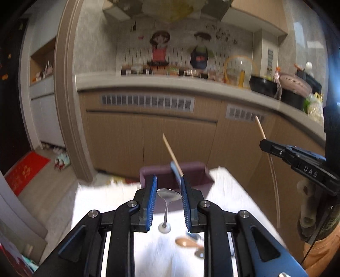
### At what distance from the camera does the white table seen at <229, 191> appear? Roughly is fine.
42cm

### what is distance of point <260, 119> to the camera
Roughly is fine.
68cm

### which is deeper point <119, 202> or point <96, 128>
Point <96, 128>

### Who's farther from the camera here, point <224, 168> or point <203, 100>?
Point <224, 168>

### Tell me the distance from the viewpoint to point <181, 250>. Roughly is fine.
24cm

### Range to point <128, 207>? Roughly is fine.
7cm

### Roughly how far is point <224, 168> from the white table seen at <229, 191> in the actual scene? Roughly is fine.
50cm

